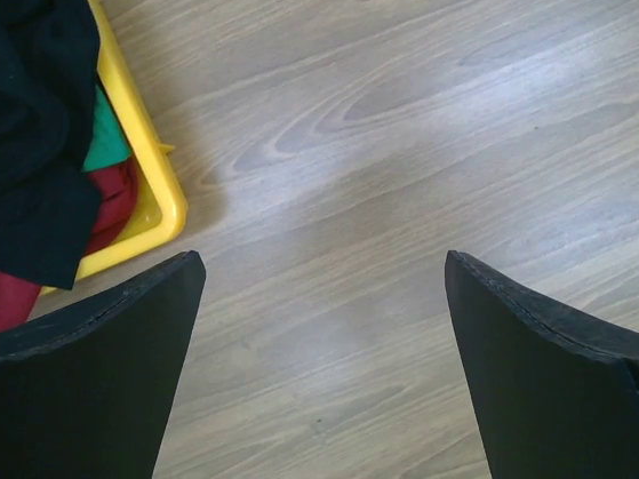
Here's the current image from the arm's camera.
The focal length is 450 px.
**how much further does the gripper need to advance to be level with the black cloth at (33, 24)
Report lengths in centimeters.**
17.8 centimeters.

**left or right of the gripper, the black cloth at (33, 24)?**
Left.

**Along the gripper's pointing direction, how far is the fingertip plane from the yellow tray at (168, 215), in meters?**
0.097 meters.

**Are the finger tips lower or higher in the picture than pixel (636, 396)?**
Higher.

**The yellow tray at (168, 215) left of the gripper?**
Yes.

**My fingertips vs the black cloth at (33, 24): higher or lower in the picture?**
Lower.

